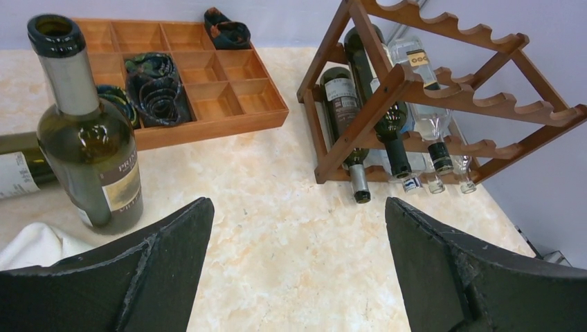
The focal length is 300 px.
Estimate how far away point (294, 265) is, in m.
0.465
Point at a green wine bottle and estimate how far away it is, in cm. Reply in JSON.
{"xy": [27, 174], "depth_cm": 34.6}
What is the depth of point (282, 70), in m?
0.708
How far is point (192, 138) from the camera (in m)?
0.507
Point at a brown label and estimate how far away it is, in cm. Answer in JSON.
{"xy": [119, 179], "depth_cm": 29.4}
